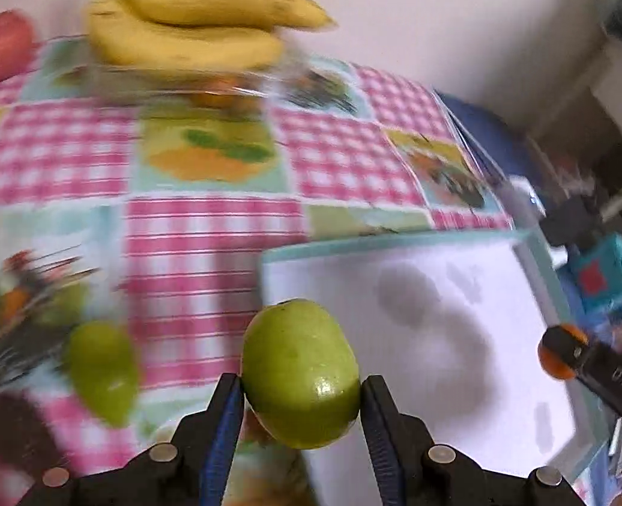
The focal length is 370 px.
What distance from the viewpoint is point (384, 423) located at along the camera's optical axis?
0.277 feet

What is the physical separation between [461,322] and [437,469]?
0.735 ft

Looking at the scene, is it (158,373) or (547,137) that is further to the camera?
(547,137)

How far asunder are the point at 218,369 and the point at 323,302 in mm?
79

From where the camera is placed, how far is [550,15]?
1.258 feet

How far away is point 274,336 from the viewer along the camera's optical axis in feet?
0.355

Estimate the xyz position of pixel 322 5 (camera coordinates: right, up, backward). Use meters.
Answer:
(0.016, 0.291, -0.361)

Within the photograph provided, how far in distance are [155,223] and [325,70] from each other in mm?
293

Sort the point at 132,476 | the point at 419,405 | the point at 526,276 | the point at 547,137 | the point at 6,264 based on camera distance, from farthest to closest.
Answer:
1. the point at 547,137
2. the point at 526,276
3. the point at 419,405
4. the point at 6,264
5. the point at 132,476

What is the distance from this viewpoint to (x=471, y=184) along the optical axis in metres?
0.374

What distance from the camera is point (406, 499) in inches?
2.40

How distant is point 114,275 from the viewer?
19.6cm

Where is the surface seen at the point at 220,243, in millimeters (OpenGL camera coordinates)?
(-57, 7, -230)

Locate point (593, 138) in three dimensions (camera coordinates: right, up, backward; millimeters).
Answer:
(615, 265, -604)

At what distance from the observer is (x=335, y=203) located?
0.279 metres

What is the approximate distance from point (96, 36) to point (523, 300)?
1.404 feet

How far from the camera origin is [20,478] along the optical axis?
0.118 meters

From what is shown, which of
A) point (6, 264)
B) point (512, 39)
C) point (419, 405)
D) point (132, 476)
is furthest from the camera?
point (512, 39)

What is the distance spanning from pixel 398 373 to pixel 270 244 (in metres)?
0.120

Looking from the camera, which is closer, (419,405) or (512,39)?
(419,405)

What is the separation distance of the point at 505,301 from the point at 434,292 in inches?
3.45

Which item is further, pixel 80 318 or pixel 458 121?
pixel 458 121

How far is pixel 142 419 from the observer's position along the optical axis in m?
0.163
